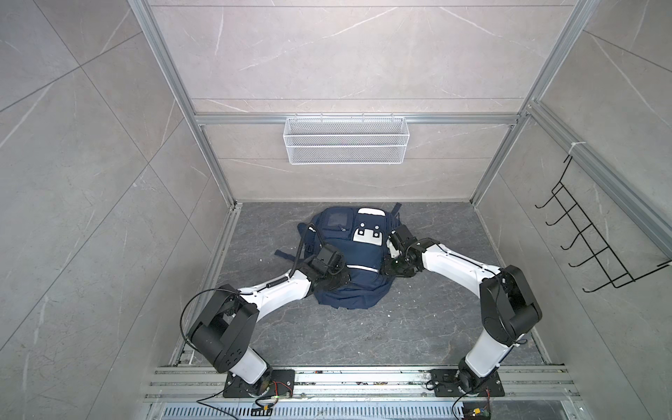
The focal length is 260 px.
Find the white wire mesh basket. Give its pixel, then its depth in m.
(373, 143), 0.897 m
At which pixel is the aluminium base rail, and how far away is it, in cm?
(166, 394), 74.5 cm
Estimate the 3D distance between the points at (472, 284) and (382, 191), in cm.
75.6
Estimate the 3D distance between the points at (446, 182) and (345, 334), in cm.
81.0
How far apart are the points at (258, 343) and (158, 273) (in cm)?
38.1
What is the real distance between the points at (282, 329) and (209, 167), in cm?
72.7
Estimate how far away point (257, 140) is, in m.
1.021
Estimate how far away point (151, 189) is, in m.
0.751
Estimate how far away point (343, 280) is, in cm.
79.2
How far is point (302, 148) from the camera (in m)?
1.007
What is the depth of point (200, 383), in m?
0.767
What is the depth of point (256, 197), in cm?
126.0
